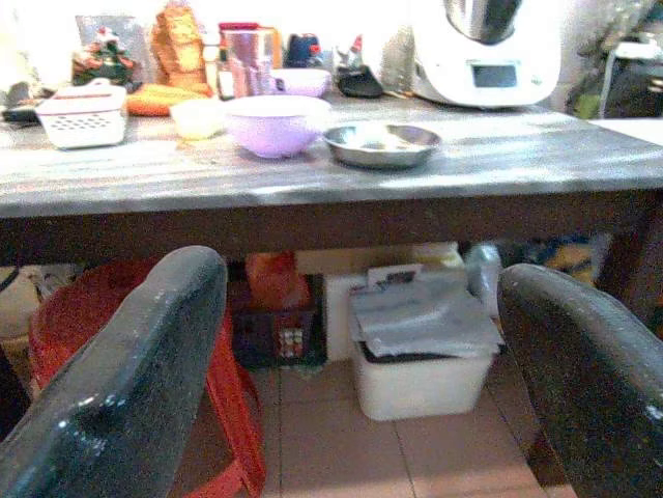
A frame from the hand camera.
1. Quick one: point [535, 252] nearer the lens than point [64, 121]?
No
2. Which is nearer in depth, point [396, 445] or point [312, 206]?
Point [312, 206]
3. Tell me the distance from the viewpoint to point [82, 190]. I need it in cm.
45.9 centimeters
